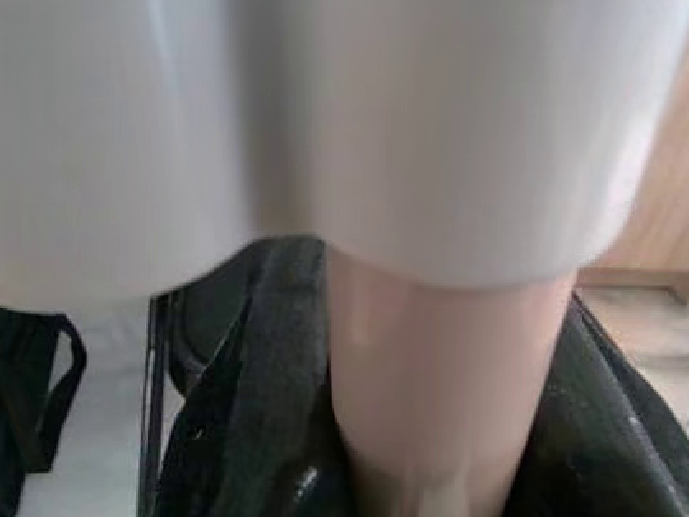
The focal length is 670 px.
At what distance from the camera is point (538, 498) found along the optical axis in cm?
6.1

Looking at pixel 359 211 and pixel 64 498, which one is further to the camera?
pixel 64 498

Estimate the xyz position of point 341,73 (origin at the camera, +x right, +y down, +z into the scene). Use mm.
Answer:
(0, -17, 60)

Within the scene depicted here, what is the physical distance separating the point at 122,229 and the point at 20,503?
0.819m

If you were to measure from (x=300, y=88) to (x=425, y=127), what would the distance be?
13mm

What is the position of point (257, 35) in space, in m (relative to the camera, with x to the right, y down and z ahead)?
(-0.008, -0.020, 0.061)

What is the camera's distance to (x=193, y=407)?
6.4cm

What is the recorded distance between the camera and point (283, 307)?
2.76 inches

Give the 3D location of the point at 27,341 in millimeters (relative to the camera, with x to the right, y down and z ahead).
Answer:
(-350, 92, 718)

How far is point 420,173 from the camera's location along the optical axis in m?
0.061

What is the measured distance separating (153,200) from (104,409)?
0.887 meters

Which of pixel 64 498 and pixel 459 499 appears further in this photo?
pixel 64 498

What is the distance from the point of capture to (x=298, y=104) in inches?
2.52

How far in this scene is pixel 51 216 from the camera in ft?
0.209

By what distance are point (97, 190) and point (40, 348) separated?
0.774 m

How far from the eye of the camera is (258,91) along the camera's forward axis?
0.064 meters

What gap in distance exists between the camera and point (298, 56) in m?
0.061

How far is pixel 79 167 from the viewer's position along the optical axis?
6.1cm

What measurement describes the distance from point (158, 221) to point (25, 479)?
84.2 cm

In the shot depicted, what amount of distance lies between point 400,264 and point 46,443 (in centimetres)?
84.0

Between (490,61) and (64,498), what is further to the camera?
(64,498)
